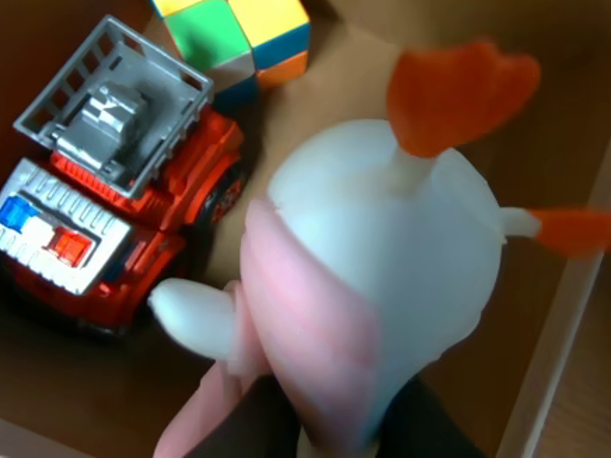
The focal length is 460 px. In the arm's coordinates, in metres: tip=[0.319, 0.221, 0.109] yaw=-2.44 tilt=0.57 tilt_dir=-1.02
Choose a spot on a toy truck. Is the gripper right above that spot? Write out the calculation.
Toy truck: pixel (139, 177)
Spot straight below the gripper: (335, 370)
Offset right in the picture ≈ -0.054 m
Offset up in the picture ≈ 0.047 m
Picture right, in the arm's axes = (cos(yaw), sin(yaw)) = (cos(-2.44), sin(-2.44)) = (-0.764, -0.645)
Picture up, in the arm's axes = (-sin(yaw), cos(yaw)) = (0.645, -0.764)
Move = offset right × picture right + offset up × picture up = -0.054 × (-0.764, -0.645) + 0.047 × (0.645, -0.764) = (0.072, -0.001) m
Target = tip + move = (0.319, 0.221) + (0.072, -0.001) = (0.391, 0.220) m
Distance to move = √(0.072² + (-0.001)²) = 0.072 m
Lined up (within 0.02 m)? 0.072 ≥ 0.02, so no
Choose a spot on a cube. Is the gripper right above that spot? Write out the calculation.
Cube: pixel (264, 2)
Spot straight below the gripper: (335, 370)
Offset right in the picture ≈ -0.022 m
Offset up in the picture ≈ 0.118 m
Picture right, in the arm's axes = (cos(yaw), sin(yaw)) = (cos(-2.44), sin(-2.44)) = (-0.764, -0.645)
Picture up, in the arm's axes = (-sin(yaw), cos(yaw)) = (0.645, -0.764)
Move = offset right × picture right + offset up × picture up = -0.022 × (-0.764, -0.645) + 0.118 × (0.645, -0.764) = (0.093, -0.076) m
Target = tip + move = (0.319, 0.221) + (0.093, -0.076) = (0.412, 0.145) m
Distance to move = √(0.093² + (-0.076)²) = 0.120 m
Lined up (within 0.02 m)? 0.120 ≥ 0.02, so no
